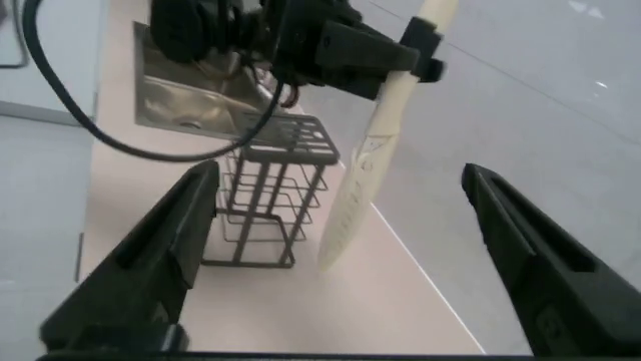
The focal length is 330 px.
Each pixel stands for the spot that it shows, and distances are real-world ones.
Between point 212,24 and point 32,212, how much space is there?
144.9 centimetres

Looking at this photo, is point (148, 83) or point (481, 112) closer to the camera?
point (481, 112)

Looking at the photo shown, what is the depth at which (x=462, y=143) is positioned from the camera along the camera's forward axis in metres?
0.64

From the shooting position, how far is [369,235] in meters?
0.75

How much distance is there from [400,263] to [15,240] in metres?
1.35

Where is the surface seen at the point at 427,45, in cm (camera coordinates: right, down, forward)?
(6.5, -8.2, 19.8)

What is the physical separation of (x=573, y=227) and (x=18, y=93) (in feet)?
7.08

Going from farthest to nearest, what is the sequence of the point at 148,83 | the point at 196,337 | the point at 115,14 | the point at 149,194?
the point at 115,14
the point at 148,83
the point at 149,194
the point at 196,337

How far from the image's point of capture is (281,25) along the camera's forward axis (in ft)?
0.75

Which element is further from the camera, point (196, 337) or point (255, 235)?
point (255, 235)

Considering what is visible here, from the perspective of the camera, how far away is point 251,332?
432 millimetres

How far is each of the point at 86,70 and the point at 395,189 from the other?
5.347ft

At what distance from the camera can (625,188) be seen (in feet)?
1.45

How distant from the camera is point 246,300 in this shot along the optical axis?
1.532 ft

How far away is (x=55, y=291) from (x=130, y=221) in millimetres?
903

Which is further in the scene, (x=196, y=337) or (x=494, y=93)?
(x=494, y=93)

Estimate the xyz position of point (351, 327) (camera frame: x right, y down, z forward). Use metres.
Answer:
(0.048, 0.234, 0.521)

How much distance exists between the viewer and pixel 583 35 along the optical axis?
0.48 m

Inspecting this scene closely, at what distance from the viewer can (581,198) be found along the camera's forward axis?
48.0cm

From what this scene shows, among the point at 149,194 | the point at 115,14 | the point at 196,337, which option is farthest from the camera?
the point at 115,14

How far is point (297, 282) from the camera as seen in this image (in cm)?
54.3

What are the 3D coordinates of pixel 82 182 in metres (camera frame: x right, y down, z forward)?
(-1.084, 0.008, 1.476)

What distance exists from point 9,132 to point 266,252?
1.76 meters
